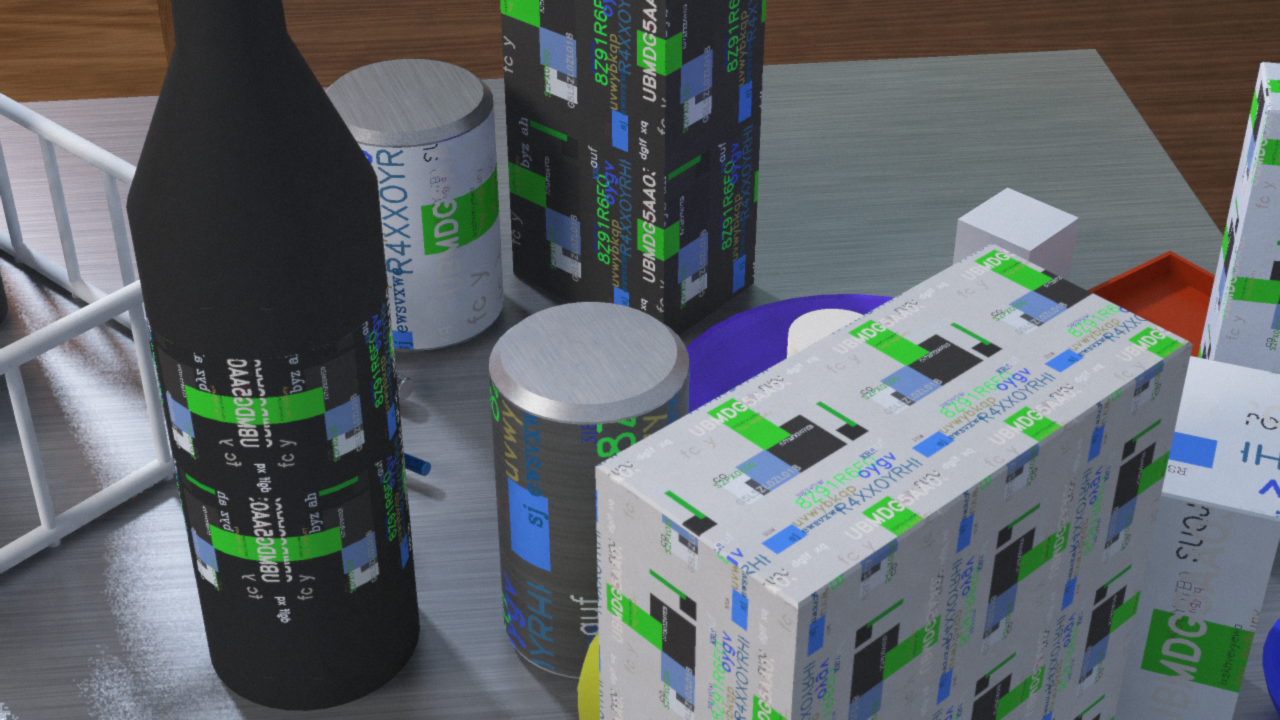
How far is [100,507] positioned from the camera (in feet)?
2.385

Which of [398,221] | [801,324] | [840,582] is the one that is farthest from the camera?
[398,221]

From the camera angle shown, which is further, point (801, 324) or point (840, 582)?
point (801, 324)

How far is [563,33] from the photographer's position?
776mm

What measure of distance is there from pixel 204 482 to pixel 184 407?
29 mm

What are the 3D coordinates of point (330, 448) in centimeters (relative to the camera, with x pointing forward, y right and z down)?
(58.9, -9.8, 2.8)

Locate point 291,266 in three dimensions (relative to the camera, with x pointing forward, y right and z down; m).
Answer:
(0.547, -0.102, -0.027)

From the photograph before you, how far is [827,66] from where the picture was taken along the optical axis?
3.438 ft

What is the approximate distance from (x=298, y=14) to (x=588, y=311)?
2.466m

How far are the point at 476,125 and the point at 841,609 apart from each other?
1.343 feet

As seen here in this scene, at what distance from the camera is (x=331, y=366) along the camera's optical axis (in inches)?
22.56

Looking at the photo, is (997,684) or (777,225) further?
(777,225)

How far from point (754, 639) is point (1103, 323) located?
0.136m

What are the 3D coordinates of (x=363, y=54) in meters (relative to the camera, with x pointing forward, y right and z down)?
(2.866, -0.424, -0.469)

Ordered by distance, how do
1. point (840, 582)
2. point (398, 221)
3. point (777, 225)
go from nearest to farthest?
point (840, 582), point (398, 221), point (777, 225)

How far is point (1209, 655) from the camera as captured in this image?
57.1 centimetres

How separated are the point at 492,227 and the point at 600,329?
7.81 inches

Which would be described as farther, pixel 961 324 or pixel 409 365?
pixel 409 365

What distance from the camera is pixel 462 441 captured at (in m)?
0.772

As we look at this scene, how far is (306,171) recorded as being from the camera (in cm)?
54.3

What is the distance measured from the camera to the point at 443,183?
0.773 meters

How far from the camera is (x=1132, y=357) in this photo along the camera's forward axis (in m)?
0.469

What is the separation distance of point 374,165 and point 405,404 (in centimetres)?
10.3
